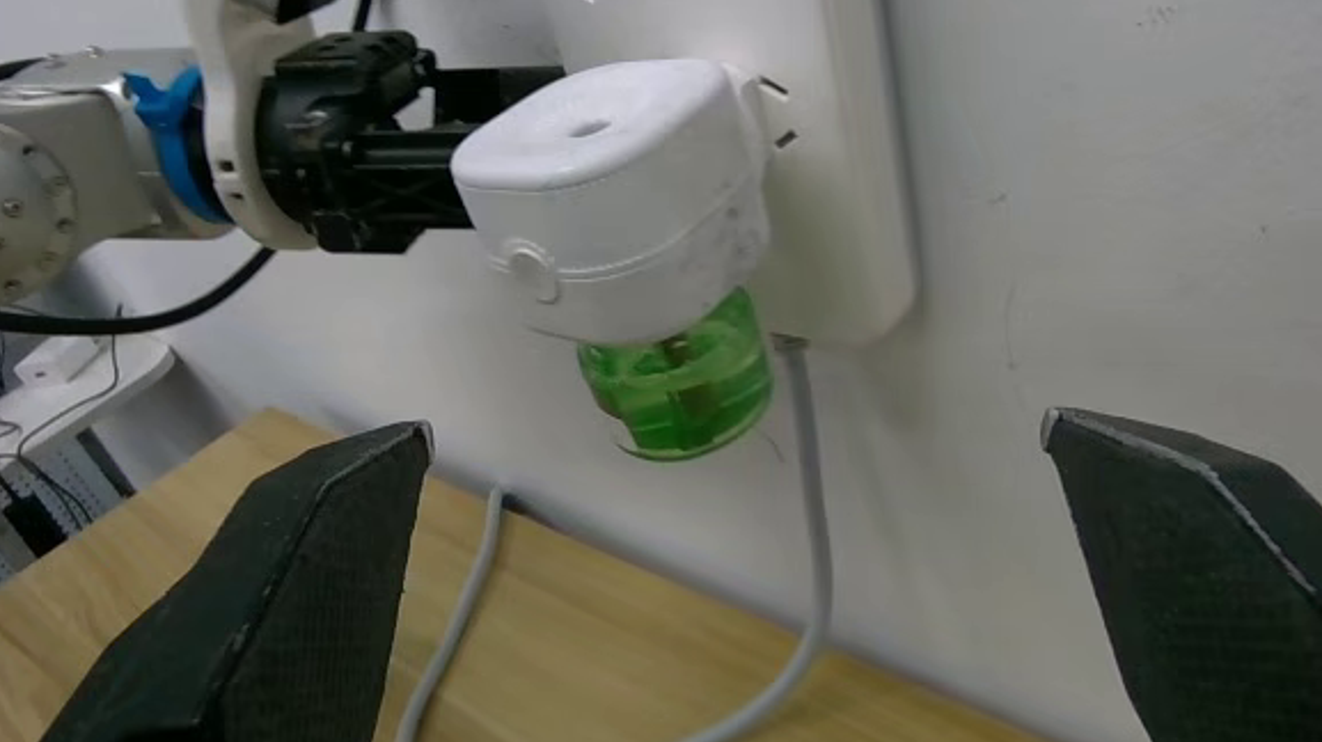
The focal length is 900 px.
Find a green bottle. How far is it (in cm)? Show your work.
Pixel: (688, 392)
Endpoints: (605, 414), (769, 356)
Span in pixels = sqrt((769 - 605)**2 + (414 - 356)**2) = 174 px
Real span ~ 4.3 cm
Distance from the camera = focal length * real span / span in pixels = 900 * 4.3 / 174 = 22.2 cm
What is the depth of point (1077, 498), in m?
0.099
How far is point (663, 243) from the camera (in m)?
0.175
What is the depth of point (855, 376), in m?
0.291
